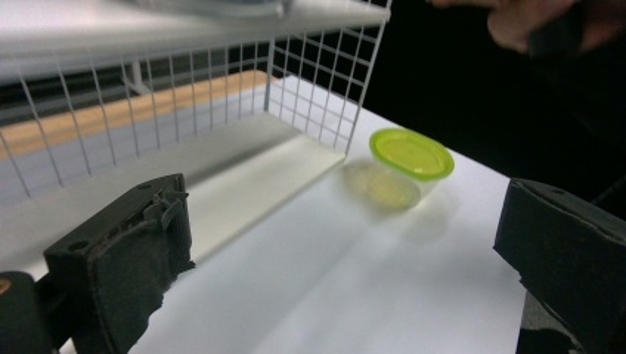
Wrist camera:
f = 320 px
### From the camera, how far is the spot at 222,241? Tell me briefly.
Approximately 11.4 inches.

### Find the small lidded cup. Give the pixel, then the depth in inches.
402,167, 13.8 inches

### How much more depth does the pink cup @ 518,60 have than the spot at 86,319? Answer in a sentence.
I can't see the pink cup here.

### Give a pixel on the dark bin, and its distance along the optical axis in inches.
There isn't a dark bin in this view.

